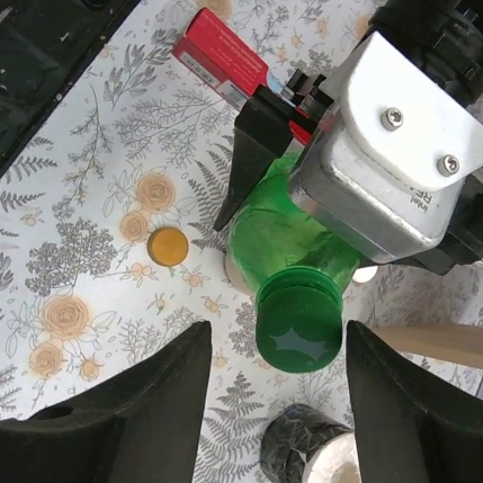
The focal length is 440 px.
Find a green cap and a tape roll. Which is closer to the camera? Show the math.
Green cap: at (300, 303), depth ≈ 14.3 cm
Tape roll: at (310, 461), depth ≈ 43.5 cm
Comparison: 14.3 < 43.5
Answer: green cap
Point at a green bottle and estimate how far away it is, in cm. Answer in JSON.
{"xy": [297, 269], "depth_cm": 15.8}
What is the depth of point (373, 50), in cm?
11.4
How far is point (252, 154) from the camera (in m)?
0.194
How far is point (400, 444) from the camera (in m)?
0.078
